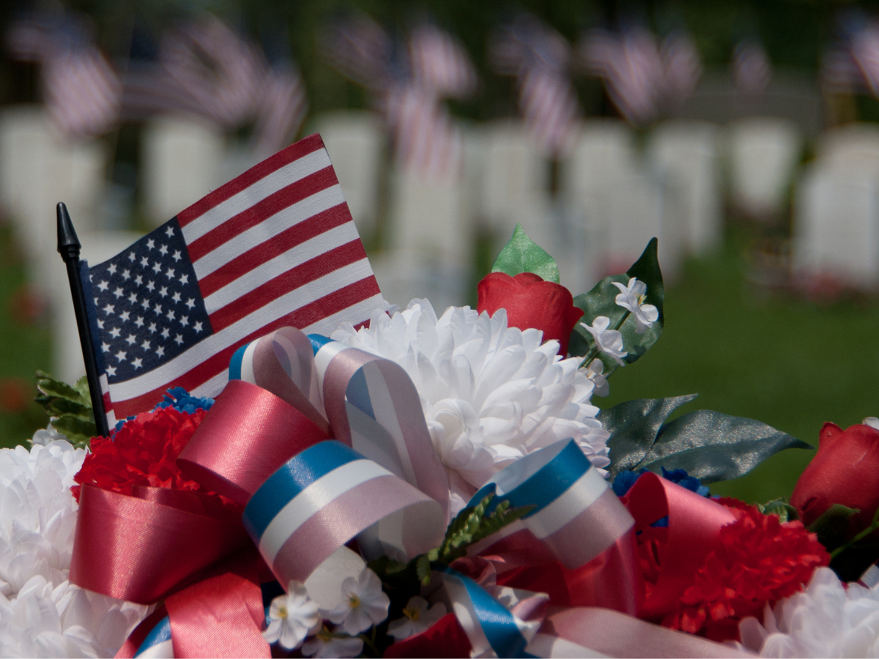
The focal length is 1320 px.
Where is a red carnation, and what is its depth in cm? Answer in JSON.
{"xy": [747, 572], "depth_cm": 67.3}
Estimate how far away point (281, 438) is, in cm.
68.9
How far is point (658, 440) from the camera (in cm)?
82.4
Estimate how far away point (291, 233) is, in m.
0.853
